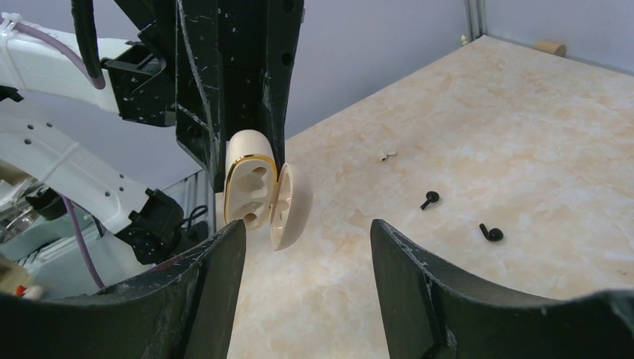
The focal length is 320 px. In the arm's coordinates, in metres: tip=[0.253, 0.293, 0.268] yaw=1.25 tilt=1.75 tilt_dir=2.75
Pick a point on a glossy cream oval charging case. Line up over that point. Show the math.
Glossy cream oval charging case: pixel (265, 197)
Going straight down, the gripper lands at: (308, 226)
Error right in the picture: about -0.017 m
Error up in the picture: about 0.014 m
Picture right, in the arm's axes = (cos(yaw), sin(yaw)) = (cos(1.25), sin(1.25)) = (0.315, 0.949)
Picture up, in the arm's axes = (-sin(yaw), cos(yaw)) = (-0.949, 0.315)
Move = error right * picture right + error up * picture up = -0.017 * (0.315, 0.949) + 0.014 * (-0.949, 0.315) = (-0.019, -0.012) m
New position = tip + move = (0.253, 0.293) + (-0.019, -0.012) = (0.234, 0.281) m
Distance to move = sqrt((-0.019)^2 + (-0.012)^2) = 0.022 m
Lined up before the move (within 0.02 m)? 0.022 >= 0.02, so no
